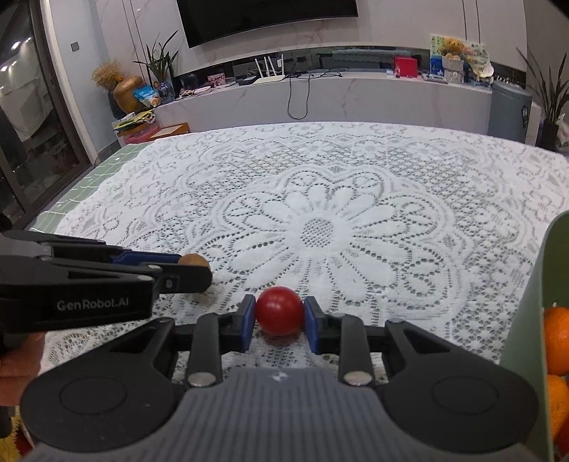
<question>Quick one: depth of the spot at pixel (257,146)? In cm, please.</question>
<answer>40</answer>
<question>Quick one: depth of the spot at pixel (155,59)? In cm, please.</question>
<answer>168</answer>
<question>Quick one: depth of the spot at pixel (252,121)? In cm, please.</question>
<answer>168</answer>
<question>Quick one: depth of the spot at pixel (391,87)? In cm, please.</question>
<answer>124</answer>
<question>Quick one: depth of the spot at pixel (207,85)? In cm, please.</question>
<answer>180</answer>
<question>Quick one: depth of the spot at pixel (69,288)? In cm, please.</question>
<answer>7</answer>
